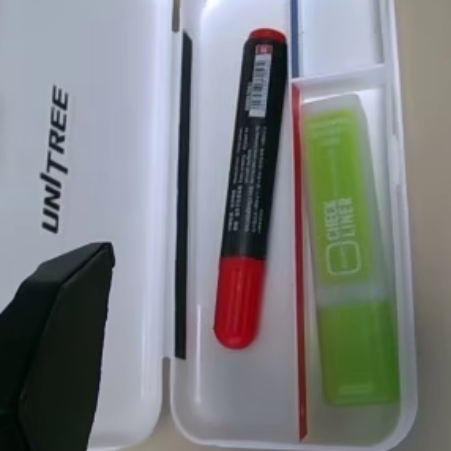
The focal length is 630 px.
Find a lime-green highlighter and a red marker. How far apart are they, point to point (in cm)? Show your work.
Lime-green highlighter: at (350, 243), depth ≈ 22.5 cm
Red marker: at (253, 188), depth ≈ 23.5 cm
Offset across the image ≈ 4.1 cm
Depth offset = 23.5 - 22.5 = 1.0 cm
Distance = √(offset across the image² + depth offset²) = √(4.1² + 1.0²) = 4.2 cm
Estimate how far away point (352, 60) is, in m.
0.25
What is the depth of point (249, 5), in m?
0.27
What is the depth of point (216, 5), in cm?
27.3
